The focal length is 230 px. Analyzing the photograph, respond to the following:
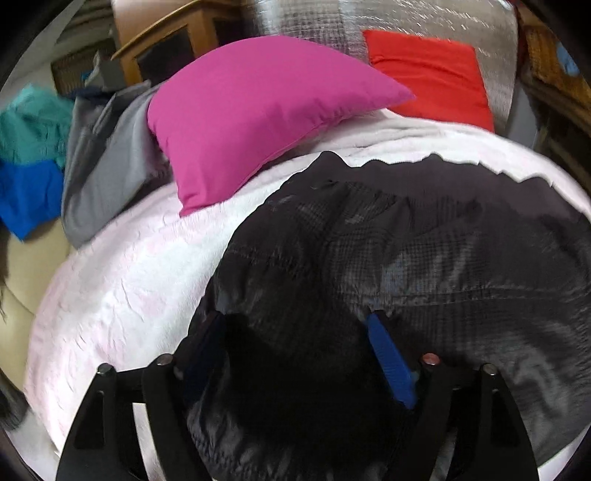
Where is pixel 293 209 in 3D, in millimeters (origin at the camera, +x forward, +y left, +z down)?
(168, 2, -34)

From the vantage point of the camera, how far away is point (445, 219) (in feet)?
0.437

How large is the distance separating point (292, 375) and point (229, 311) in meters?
0.053

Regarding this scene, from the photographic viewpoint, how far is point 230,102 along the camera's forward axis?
23.8 centimetres

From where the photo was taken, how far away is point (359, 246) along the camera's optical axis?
0.138 meters

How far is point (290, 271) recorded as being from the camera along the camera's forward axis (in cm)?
13.3

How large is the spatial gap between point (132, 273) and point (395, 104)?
1.448 ft

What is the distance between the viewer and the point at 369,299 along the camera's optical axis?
0.384 ft

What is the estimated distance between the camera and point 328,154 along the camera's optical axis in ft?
0.863

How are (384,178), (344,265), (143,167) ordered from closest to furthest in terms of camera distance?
(344,265) → (384,178) → (143,167)

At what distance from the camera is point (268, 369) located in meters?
0.099

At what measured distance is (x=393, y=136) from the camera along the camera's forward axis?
0.332 m

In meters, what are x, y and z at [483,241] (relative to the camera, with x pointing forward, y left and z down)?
(0.099, -0.110, -0.008)

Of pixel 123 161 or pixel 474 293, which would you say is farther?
pixel 123 161

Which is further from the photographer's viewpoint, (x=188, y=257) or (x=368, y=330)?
(x=188, y=257)

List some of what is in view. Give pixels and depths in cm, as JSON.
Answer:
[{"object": "white embossed bedspread", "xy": [122, 281], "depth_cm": 22.4}, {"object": "black quilted glossy garment", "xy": [406, 252], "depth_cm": 12.0}]

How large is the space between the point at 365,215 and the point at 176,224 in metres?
0.229

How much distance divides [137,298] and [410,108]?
26.55 inches
